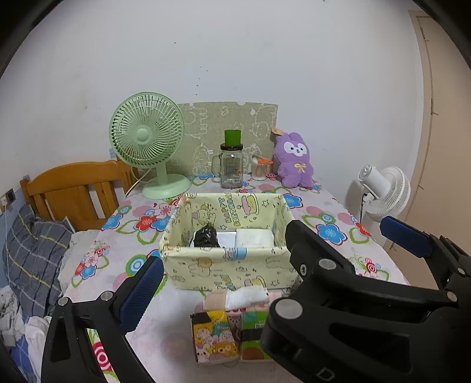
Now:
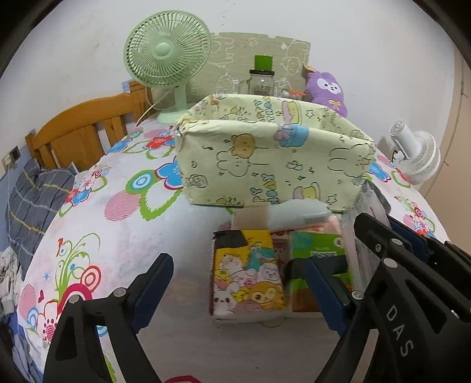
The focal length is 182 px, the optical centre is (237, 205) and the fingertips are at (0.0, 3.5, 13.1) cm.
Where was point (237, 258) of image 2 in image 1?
[206, 329]
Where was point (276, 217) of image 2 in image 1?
[232, 301]
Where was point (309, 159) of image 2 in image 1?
[251, 265]
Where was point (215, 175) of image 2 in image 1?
[189, 276]
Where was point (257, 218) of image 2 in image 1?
[219, 301]
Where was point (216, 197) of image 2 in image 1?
[192, 286]
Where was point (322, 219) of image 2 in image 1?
[263, 301]
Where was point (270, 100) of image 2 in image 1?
[231, 197]
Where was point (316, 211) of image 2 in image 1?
[258, 296]
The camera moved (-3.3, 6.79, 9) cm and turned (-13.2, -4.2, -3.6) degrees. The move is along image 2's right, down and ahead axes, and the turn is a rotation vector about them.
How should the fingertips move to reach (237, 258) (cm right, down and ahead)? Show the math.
Same point in image 1: (206, 329)
Lens distortion: too large to triangulate
Depth by eye: about 13.4 cm
Right of the camera = (x - centre x) * depth / focal length = (237 - 237) * 13.4 / 182 = 0.0 cm
Down from the camera = (y - centre y) * depth / focal length = (258 - 205) * 13.4 / 182 = 3.9 cm
Offset = (right, down, depth) - fingertips = (0.0, 3.9, 13.4) - (0.0, 3.5, 13.1) = (0.0, 0.4, 0.3) cm
Would the fingertips close on that exact spot? yes
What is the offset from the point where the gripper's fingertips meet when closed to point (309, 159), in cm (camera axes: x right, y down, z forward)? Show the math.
Same point in image 1: (251, 265)
Lens distortion: too large to triangulate
Depth by eye: about 15.4 cm
Right of the camera: about 6.6 cm
Down from the camera: about -4.2 cm
Offset = (right, down, depth) - fingertips = (6.6, -4.2, 15.4) - (0.0, 3.5, 13.1) = (6.6, -7.7, 2.3) cm
Would the fingertips close on that exact spot? no
